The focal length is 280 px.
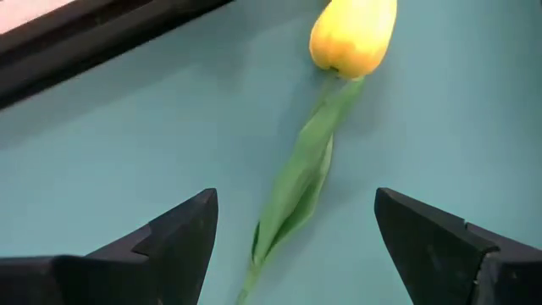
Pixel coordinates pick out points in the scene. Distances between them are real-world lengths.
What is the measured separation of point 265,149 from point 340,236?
0.067 meters

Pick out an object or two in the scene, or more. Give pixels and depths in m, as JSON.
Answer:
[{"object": "loose yellow tulip", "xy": [354, 34], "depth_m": 0.123}]

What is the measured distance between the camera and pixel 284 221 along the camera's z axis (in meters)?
0.154

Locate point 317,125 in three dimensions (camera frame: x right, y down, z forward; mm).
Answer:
(21, -14, 145)

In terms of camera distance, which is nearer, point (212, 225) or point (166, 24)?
point (212, 225)

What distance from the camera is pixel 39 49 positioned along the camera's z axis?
0.440 ft

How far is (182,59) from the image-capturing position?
0.142 meters

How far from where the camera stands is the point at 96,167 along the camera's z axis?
0.147 metres

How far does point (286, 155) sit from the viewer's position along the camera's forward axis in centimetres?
15.1

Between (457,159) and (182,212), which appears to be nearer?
(182,212)

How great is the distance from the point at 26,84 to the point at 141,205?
8.4cm

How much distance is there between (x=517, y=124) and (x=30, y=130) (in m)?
0.266

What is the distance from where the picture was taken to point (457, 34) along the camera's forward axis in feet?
0.480

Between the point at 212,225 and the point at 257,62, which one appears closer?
the point at 212,225

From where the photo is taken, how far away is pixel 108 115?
144 millimetres

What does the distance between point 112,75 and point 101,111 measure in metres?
0.020

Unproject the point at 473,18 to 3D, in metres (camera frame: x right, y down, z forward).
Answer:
(0.105, -0.072, 0.146)

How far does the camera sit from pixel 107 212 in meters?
0.150
